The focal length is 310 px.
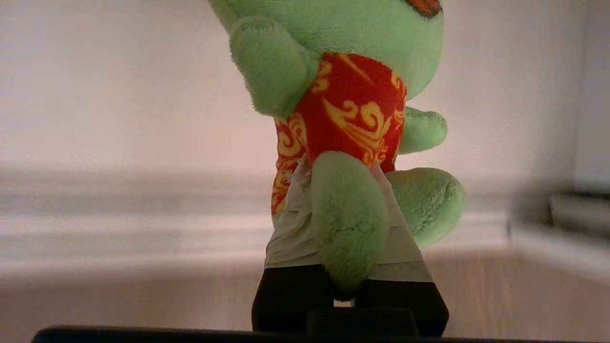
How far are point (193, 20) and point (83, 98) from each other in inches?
5.65

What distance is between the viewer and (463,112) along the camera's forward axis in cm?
47.3

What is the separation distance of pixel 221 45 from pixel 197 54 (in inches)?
1.18

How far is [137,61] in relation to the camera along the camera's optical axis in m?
0.329

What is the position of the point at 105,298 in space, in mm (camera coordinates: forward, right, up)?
(394, -259, -158)

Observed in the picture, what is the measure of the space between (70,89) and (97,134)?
50 mm

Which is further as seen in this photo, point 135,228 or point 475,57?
point 475,57

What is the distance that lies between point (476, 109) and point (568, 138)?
202 millimetres

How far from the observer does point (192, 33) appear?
34.6 centimetres

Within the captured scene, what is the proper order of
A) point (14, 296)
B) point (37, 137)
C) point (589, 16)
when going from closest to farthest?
point (37, 137)
point (14, 296)
point (589, 16)

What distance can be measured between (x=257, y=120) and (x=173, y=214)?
146 millimetres

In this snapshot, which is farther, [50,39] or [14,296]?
[14,296]

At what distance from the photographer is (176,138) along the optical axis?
1.132ft

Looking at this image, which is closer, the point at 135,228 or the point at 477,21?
the point at 135,228

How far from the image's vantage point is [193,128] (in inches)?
13.80

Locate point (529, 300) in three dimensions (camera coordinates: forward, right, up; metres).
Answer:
(0.644, 0.471, -0.262)

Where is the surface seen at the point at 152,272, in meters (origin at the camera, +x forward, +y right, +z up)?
(0.411, -0.205, -0.129)

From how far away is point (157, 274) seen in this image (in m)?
0.414

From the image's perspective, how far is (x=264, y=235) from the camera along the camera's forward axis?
38.7cm

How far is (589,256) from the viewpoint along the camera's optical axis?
40.1 cm

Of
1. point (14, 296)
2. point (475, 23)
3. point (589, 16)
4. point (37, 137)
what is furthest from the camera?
point (589, 16)

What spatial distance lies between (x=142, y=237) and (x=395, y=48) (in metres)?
0.330

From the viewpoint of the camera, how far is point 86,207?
325 millimetres
